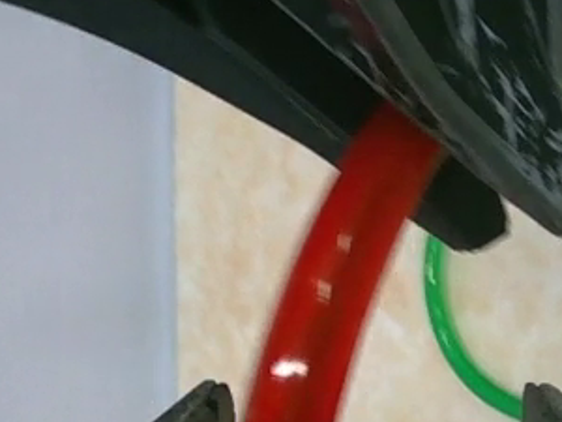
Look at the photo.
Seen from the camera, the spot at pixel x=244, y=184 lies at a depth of 68 centimeters.
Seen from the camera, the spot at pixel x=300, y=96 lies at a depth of 12 centimeters.
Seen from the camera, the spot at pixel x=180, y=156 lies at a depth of 76 centimeters.
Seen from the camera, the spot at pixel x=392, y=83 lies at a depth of 11 centimeters.
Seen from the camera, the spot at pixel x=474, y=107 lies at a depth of 12 centimeters.
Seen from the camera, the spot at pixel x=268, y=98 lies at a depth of 12 centimeters.
